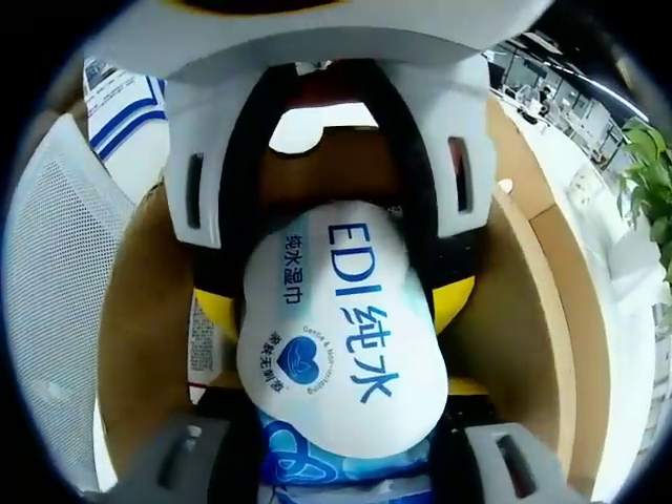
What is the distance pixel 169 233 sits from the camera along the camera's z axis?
0.297ft

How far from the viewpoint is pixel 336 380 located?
0.213ft

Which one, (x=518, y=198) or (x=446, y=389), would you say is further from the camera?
(x=518, y=198)

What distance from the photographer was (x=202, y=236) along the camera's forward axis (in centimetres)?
6.4

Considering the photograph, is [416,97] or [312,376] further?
[312,376]

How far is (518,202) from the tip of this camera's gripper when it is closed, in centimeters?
16.8

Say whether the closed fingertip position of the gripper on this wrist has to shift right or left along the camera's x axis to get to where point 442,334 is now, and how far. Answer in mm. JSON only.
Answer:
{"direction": "right", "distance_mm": 43}

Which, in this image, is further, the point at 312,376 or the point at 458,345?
the point at 458,345

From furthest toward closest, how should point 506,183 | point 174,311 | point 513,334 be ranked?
1. point 506,183
2. point 174,311
3. point 513,334

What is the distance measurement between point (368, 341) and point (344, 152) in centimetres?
8.3

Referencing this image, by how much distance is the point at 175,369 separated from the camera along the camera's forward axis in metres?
0.082

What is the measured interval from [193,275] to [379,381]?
8.0 centimetres

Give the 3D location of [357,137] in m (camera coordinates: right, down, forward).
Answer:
(0.005, -0.061, 0.088)

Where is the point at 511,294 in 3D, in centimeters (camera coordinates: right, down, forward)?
(5.9, 0.8, 6.4)

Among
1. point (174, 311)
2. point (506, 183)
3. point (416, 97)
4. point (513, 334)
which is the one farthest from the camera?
point (506, 183)

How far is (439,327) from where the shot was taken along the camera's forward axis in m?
0.096

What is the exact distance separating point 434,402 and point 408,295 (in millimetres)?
41

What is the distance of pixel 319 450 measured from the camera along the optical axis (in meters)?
0.056

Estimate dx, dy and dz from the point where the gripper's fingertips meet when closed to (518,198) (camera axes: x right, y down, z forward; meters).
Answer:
(0.124, -0.112, 0.003)

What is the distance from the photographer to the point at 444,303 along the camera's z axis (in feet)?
0.281

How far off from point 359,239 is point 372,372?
52 millimetres

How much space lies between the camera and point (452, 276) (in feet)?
0.256

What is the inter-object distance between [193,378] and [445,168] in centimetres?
14.4

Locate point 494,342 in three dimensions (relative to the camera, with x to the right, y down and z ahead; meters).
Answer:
(0.059, 0.029, 0.072)

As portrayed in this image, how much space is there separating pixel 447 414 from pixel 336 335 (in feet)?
0.166

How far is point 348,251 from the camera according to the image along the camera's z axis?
88 millimetres
